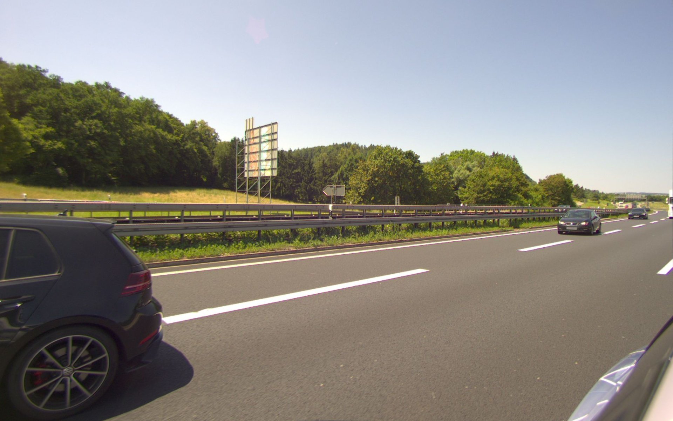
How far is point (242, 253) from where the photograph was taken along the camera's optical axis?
35.3ft

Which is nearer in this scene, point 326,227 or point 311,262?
point 311,262

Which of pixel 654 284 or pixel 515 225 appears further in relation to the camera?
pixel 515 225

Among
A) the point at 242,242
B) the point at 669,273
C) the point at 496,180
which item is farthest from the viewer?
the point at 496,180

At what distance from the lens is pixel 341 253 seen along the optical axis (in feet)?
37.3

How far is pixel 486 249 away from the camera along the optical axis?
12.4 meters

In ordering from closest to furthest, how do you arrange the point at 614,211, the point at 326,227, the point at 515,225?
the point at 326,227
the point at 515,225
the point at 614,211

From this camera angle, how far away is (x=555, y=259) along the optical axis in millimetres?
10072

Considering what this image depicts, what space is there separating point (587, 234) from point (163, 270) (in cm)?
2061

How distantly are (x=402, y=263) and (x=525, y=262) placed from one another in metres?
3.38

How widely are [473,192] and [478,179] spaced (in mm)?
3116

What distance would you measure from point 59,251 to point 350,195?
50.9 m

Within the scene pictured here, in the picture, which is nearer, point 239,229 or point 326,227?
point 239,229

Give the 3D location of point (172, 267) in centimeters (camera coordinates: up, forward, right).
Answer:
(-149, 875, -400)

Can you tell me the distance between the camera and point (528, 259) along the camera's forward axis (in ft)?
33.0

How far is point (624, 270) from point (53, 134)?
99.4 m

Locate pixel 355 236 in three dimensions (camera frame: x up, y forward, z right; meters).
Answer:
(-1.21, 14.49, 1.00)

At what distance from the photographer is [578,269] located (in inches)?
330

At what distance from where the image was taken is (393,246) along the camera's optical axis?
44.0ft

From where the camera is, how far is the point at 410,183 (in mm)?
52001

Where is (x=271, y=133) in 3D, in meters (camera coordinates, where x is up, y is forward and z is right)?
(5.61, 27.95, -4.85)

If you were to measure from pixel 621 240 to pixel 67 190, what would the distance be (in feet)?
301

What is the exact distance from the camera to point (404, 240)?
51.8 feet
